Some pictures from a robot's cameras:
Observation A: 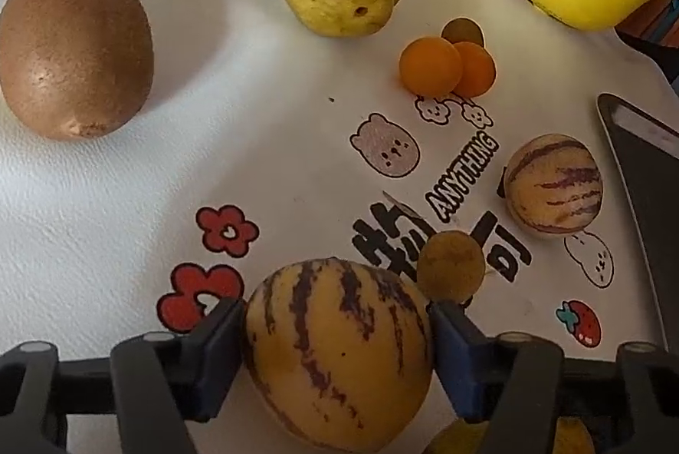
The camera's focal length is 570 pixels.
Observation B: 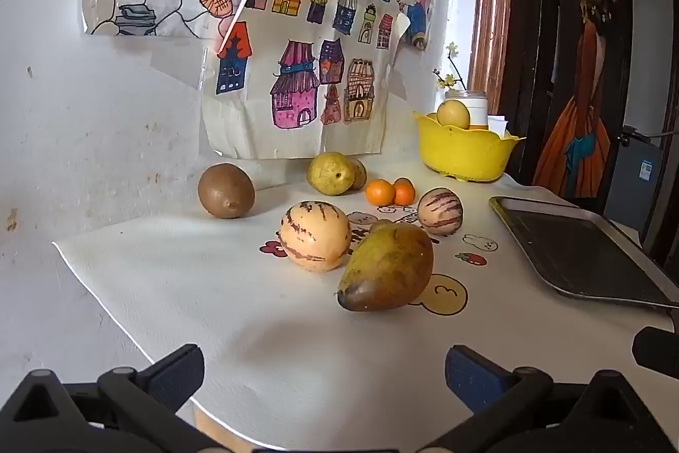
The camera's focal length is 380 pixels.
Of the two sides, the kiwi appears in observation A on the left.
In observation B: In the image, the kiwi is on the left.
